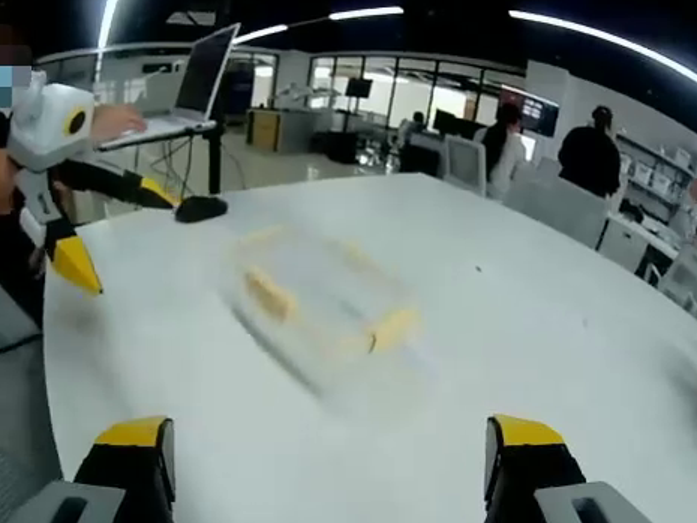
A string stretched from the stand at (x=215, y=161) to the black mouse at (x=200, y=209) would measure 0.395 m.
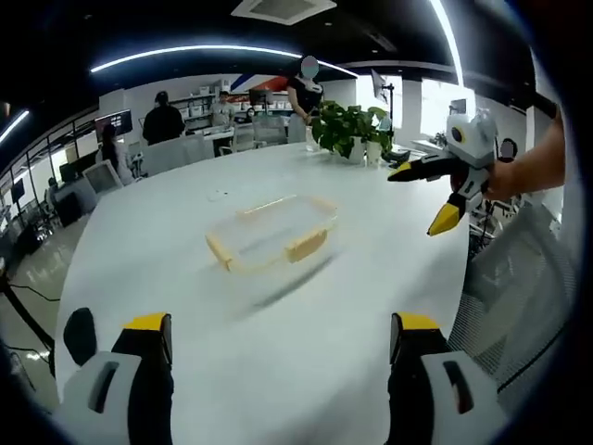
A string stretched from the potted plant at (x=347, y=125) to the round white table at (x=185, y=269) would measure 0.723 m.
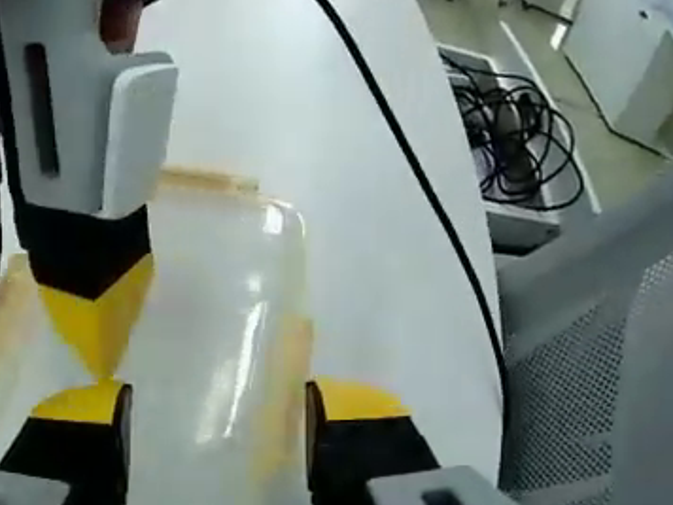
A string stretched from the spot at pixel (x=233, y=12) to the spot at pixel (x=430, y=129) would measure 0.254 m.
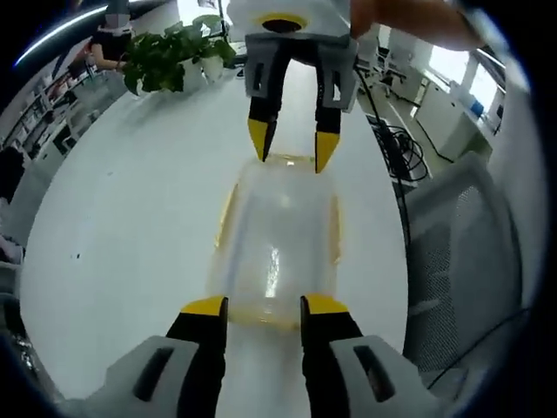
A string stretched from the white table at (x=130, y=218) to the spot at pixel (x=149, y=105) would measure 0.511 m.
